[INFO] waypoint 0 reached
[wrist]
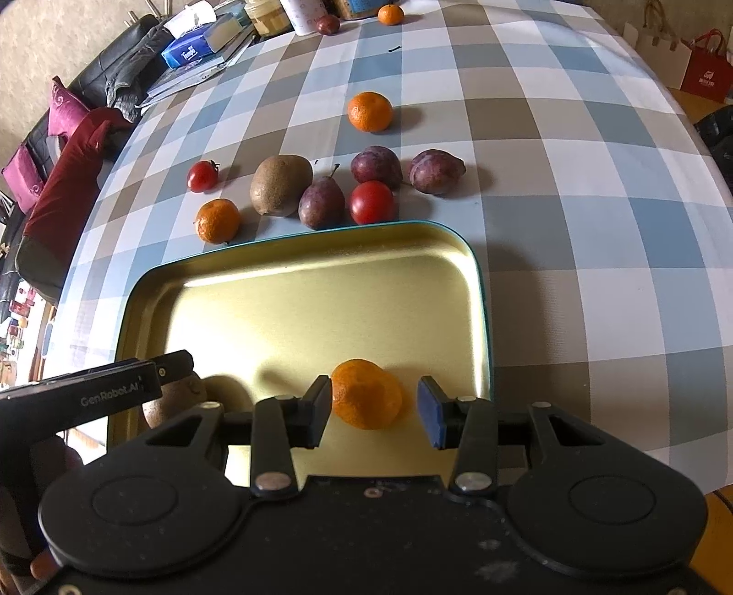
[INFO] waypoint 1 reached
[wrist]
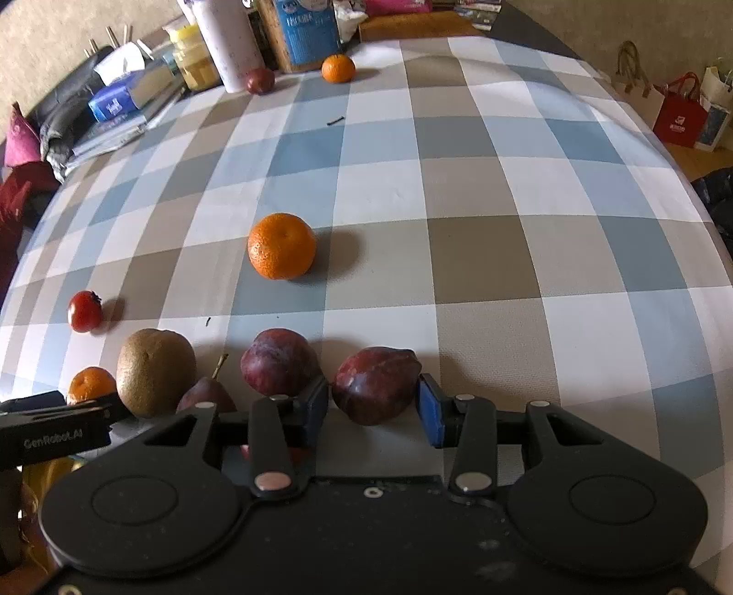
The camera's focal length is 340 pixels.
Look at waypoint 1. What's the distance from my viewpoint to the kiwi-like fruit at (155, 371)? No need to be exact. Looks like 16 cm.
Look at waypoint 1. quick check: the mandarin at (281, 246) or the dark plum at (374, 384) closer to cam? The dark plum, by the look of it.
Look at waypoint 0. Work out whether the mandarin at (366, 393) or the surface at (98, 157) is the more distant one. The more distant is the surface at (98, 157).
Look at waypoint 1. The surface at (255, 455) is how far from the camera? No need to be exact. Around 6 cm.
